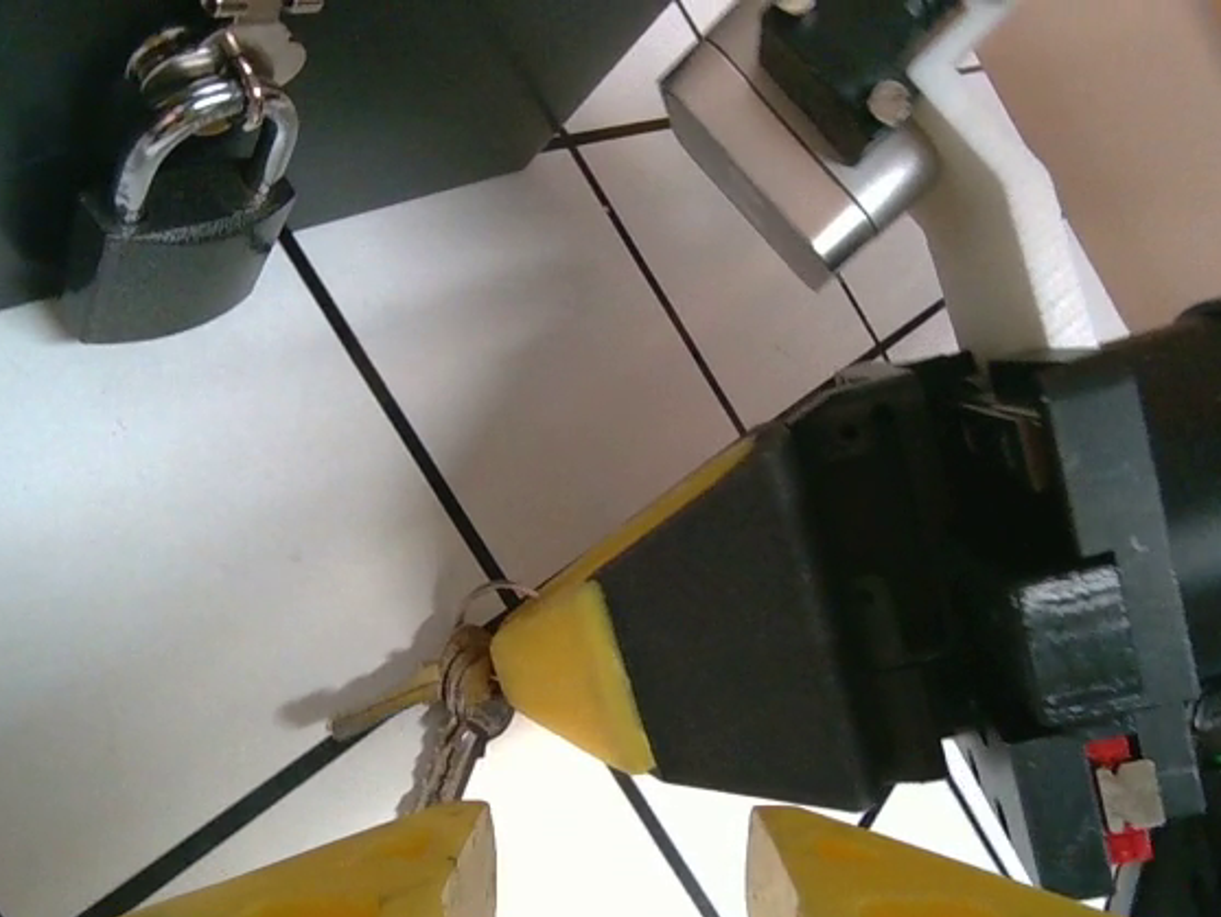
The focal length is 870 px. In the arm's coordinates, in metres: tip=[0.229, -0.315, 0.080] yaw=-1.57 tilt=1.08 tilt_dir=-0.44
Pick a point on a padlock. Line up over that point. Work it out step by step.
Padlock: pixel (171, 241)
Going straight down, the gripper lands at: (355, 882)
Error right in the picture ≈ -0.055 m
Error up in the picture ≈ 0.082 m
Picture right, in the arm's axes = (cos(yaw), sin(yaw)) = (cos(-1.57), sin(-1.57)) = (0.001, -1.000)
Picture up, in the arm's axes = (-sin(yaw), cos(yaw)) = (1.000, 0.001)
Move = error right · picture right + error up · picture up = -0.055 · (0.001, -1.000) + 0.082 · (1.000, 0.001) = (0.082, 0.055) m
Target = tip + move = (0.229, -0.315) + (0.082, 0.055) = (0.311, -0.260) m
Length of the move = √(0.082² + 0.055²) = 0.099 m
Lined up to begin with (within 0.02 m)? 0.099 ≥ 0.02, so no
